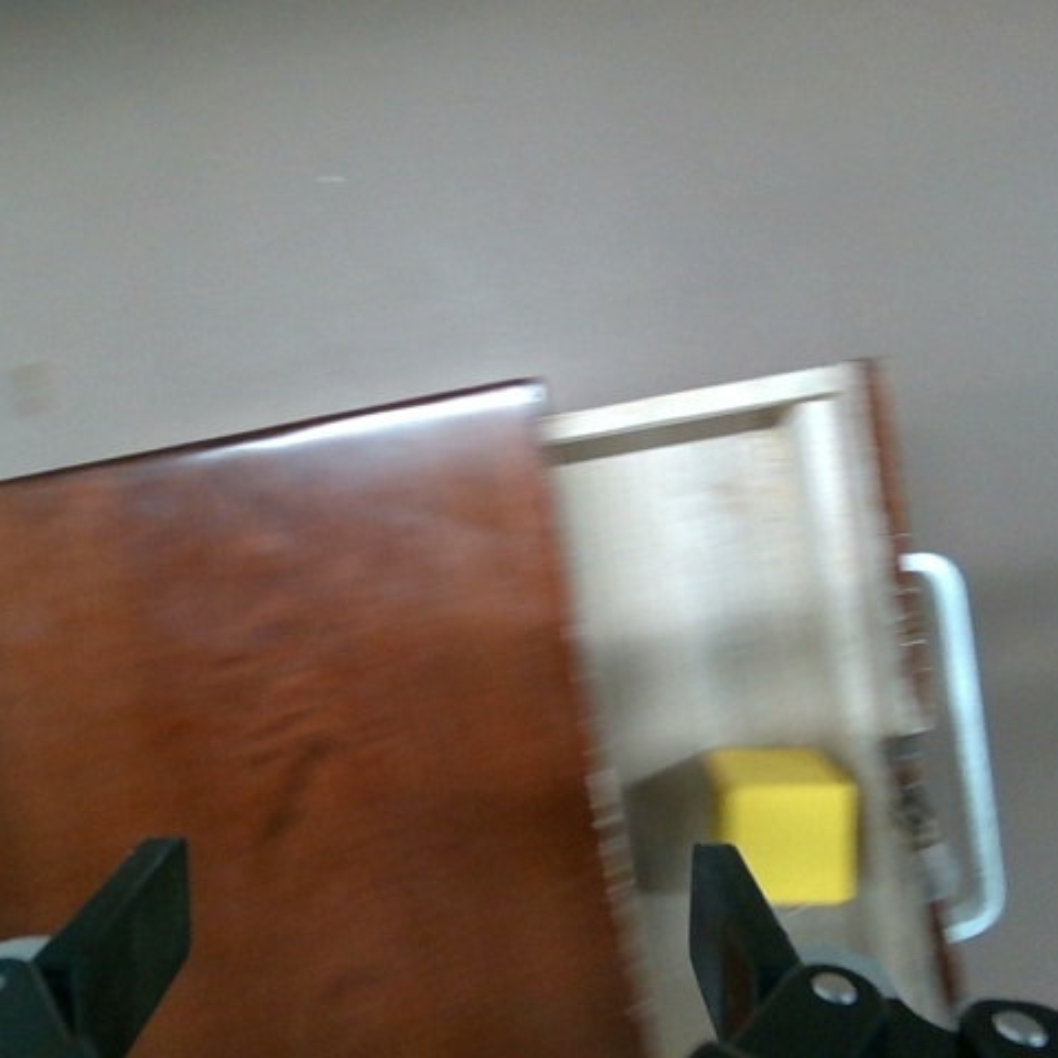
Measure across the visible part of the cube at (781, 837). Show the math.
Real size ≈ 6.4 cm
Edge pixels: (781, 748), (781, 904)
Size in pixels = 904 − 748 = 156 px
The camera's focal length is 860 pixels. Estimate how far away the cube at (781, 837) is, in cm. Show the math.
Depth = focal length × real size ÷ size in pixels = 860 × 6.4 ÷ 156 = 35.3 cm
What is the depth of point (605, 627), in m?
0.392
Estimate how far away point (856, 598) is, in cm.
33.3
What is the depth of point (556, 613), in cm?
29.8
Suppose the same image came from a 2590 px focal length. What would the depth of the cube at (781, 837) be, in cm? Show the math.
Depth = focal length × real size ÷ size in pixels = 2590 × 6.4 ÷ 156 = 106.3 cm
